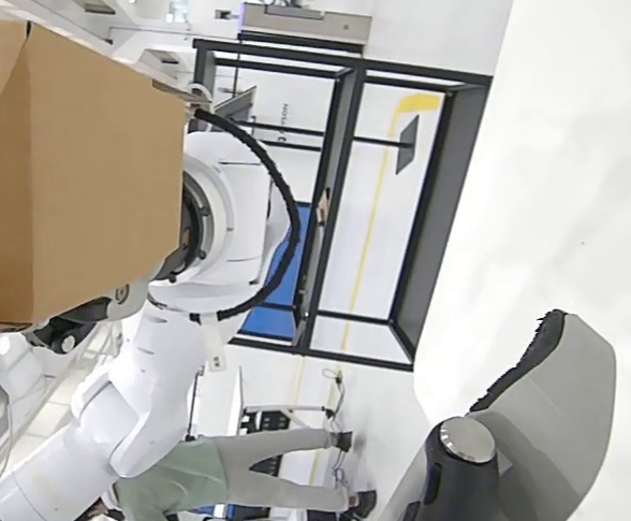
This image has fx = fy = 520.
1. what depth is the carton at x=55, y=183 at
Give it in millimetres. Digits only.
132
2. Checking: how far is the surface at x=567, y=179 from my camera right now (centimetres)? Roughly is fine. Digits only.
43
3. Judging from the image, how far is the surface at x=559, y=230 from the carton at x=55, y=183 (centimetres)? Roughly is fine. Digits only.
39
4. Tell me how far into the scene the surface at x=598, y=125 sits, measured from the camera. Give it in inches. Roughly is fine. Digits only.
16
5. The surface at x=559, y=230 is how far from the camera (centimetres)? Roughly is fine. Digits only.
43
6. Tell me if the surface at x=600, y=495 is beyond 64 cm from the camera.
no
